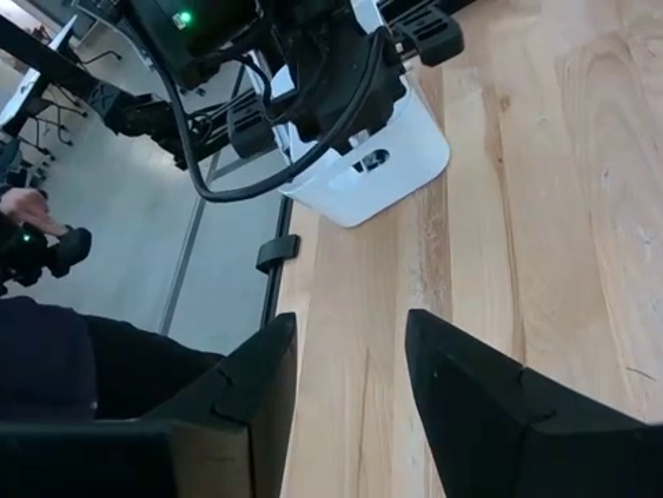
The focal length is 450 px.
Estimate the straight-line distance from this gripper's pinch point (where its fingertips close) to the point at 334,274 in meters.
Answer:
0.30

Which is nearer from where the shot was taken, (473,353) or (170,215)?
(473,353)

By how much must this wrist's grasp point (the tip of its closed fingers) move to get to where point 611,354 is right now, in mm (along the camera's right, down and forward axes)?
(150, 40, 144)

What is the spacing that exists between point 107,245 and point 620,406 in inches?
136.68

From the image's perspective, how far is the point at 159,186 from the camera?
120.10 inches

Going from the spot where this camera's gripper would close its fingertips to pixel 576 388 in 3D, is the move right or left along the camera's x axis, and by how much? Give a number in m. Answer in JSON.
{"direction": "right", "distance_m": 0.133}

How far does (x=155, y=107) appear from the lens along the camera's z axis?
2.132 feet

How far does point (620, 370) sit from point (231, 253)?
1941 millimetres

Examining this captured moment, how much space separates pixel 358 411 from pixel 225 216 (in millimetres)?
2040

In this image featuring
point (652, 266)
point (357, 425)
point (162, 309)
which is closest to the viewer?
point (652, 266)

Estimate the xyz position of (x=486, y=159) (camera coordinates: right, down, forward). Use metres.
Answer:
(0.124, -0.071, 0.365)

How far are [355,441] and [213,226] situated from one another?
210.4 cm

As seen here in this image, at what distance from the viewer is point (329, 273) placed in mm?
421

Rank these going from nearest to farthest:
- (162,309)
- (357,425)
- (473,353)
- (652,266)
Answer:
(473,353) → (652,266) → (357,425) → (162,309)

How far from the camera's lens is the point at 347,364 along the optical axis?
0.36 metres

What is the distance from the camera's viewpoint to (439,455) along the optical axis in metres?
0.09

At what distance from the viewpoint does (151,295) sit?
2.42m

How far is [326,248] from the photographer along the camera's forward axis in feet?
1.43

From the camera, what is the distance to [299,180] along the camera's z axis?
0.38 meters

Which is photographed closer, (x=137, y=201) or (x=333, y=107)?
(x=333, y=107)

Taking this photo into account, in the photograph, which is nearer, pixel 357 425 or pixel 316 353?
pixel 357 425

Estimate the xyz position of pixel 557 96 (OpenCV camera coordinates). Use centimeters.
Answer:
(17.2, -11.7, 35.0)

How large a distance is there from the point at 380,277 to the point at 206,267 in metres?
1.91

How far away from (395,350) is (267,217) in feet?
5.71

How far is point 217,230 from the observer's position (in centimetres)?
225.7

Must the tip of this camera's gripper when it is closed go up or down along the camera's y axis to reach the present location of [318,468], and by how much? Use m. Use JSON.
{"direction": "down", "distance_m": 0.147}

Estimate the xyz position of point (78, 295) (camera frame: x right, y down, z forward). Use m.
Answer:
(-1.850, 0.337, 3.136)
